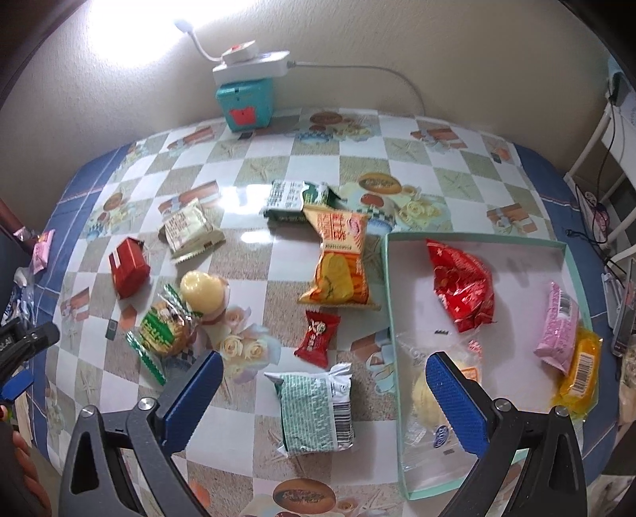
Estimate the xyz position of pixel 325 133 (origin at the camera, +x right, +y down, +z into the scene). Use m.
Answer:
(0.005, -0.223, 0.324)

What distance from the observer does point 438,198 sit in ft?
0.875

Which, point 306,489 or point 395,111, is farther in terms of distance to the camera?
point 395,111

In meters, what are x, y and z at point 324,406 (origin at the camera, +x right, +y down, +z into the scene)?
(0.001, 0.089, 0.157)

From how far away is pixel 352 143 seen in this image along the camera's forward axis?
31.1 cm

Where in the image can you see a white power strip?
[251,68]

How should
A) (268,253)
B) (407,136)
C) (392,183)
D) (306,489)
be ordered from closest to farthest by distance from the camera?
(306,489) → (268,253) → (392,183) → (407,136)

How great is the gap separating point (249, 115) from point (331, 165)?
0.167 m

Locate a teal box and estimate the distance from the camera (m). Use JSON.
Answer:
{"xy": [245, 104], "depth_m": 0.285}

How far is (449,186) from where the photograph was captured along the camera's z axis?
0.907 ft

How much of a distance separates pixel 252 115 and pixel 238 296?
28.8 centimetres

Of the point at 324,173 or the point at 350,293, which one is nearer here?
the point at 350,293

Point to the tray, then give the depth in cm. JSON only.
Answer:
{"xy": [477, 239], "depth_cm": 21.7}

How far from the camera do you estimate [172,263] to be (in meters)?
0.238

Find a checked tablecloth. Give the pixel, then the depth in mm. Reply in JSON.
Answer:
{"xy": [254, 255], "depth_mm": 239}

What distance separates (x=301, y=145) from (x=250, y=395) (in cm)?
31.6

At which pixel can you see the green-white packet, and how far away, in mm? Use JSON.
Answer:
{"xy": [316, 410], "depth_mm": 156}

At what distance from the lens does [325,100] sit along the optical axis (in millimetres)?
346

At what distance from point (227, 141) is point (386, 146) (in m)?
0.249

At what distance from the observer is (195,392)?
0.248 feet

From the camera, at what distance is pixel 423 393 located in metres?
0.150

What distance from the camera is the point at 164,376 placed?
17.8 cm

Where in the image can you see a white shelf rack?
[608,139]
